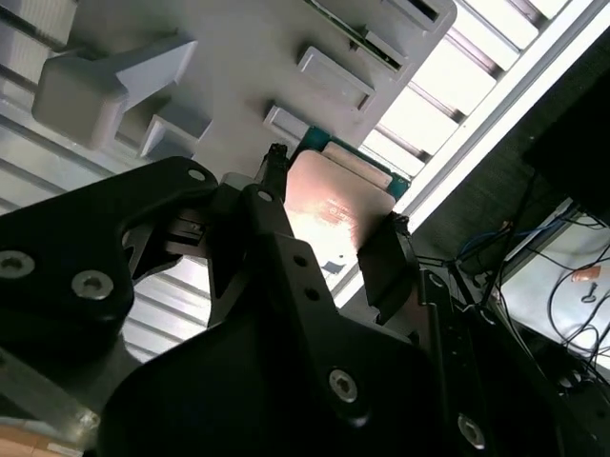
**Question:** Determine whether the surface at (335, 50) or the surface at (515, 294) is closer to the camera.
**Answer:** surface at (335, 50)

**Question:** Determine whether the surface at (472, 195) or the surface at (294, 76) is closer to the camera.
**Answer:** surface at (294, 76)

**Question:** Determine whether the surface at (564, 365) or the surface at (190, 270) is closer to the camera.
**Answer:** surface at (190, 270)

**Question:** Would the surface at (415, 150) be more than 20 cm from the camera in this shot? Answer yes or no.
**Answer:** yes

**Question:** I'd like to know the distance between the surface at (294, 76) and the surface at (472, 195). [cm] Just the number.
**Answer:** 116.9

**Question:** Q: distance between the surface at (415, 150) and the surface at (515, 294) in cm? Just the number.
**Answer:** 124.9

